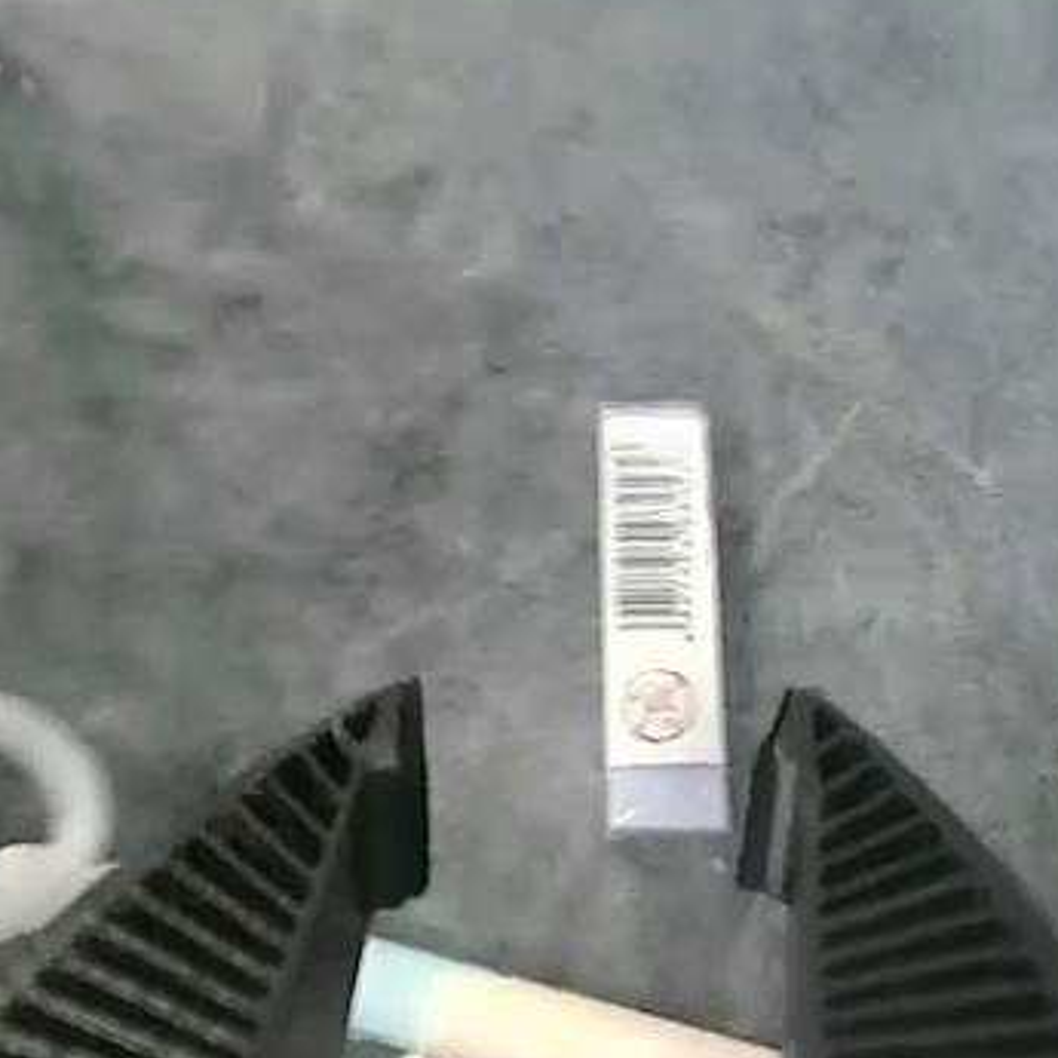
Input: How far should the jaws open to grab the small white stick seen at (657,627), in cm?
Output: 1.7
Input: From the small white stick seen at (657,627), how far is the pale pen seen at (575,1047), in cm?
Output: 5.8
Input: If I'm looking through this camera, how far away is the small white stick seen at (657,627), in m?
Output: 0.202
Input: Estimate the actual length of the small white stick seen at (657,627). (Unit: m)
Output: 0.064
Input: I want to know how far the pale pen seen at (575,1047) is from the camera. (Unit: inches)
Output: 7.1
